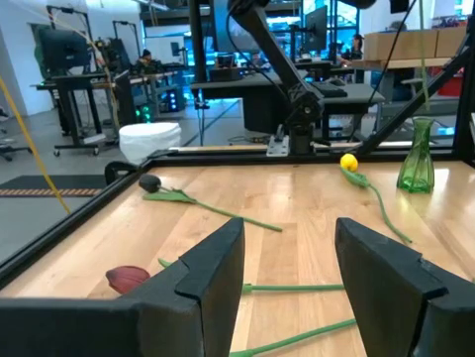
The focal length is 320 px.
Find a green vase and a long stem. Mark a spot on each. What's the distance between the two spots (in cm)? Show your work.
Green vase: at (416, 178), depth ≈ 57.6 cm
Long stem: at (216, 209), depth ≈ 55.3 cm
Difference in the image plane ≈ 36.0 cm
Depth difference = 57.6 − 55.3 = 2.3 cm
Straight-line distance = √(difference in the image plane² + depth difference²) = √(36.0² + 2.3²) = 36.1 cm
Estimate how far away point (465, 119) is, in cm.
70.4
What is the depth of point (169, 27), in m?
5.116
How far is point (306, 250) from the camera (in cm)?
42.6
